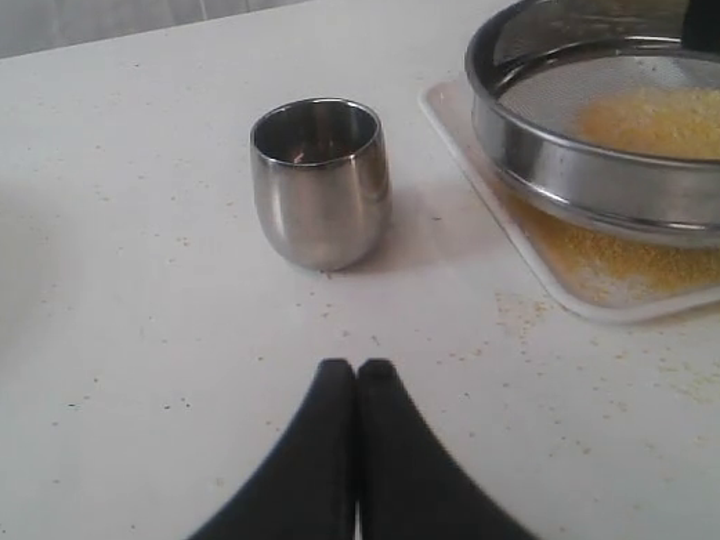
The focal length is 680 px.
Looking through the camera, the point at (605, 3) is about 449 mm away.
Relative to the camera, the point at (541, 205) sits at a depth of 347 mm.
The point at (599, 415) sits 290 mm from the camera.
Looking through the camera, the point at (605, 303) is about 339 mm away.
